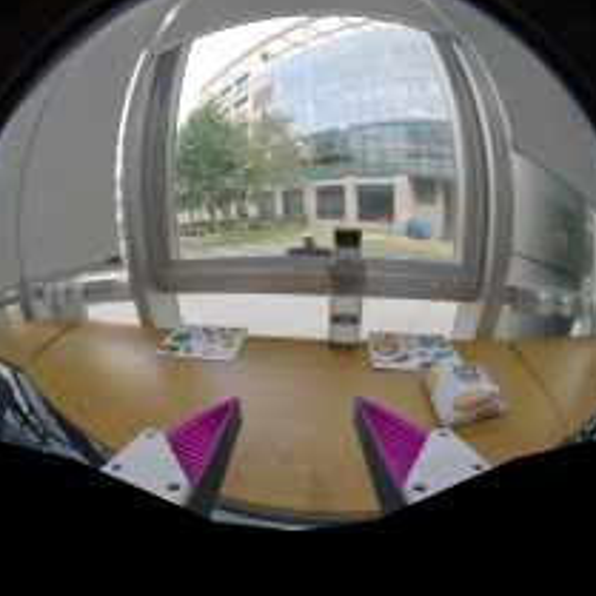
Input: Can you tell how far pixel (409,223) is from the camera (cm)?
Output: Approximately 67.9 centimetres
Input: I'm checking: pixel (260,337) further than 39 centimetres from the camera? Write 1 for yes and 0 for no.
Output: 1
Input: Out of pixel (141,283) and pixel (369,118), which is closer in?
Output: Pixel (369,118)
Input: From the camera, how far is pixel (229,346) (cm)?
Output: Approximately 64.9 centimetres
